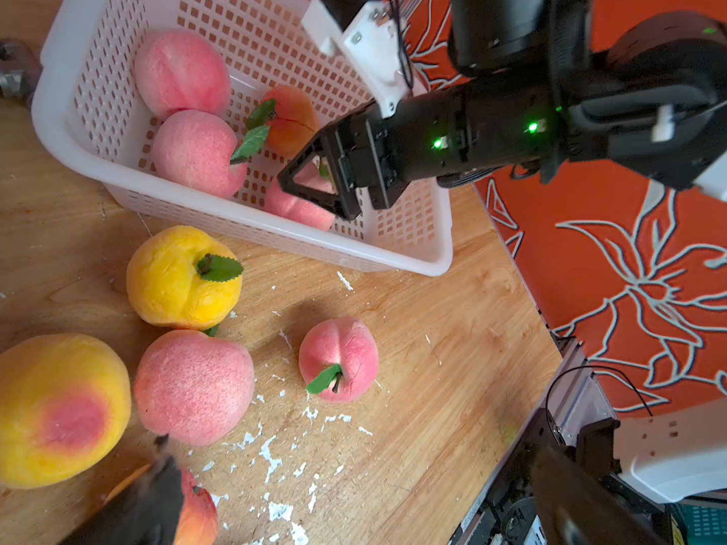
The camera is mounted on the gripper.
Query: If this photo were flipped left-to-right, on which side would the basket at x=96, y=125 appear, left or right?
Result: Right.
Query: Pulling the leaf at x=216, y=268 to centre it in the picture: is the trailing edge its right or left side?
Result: Left.
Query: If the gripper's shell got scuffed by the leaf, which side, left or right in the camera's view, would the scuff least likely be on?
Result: Right.
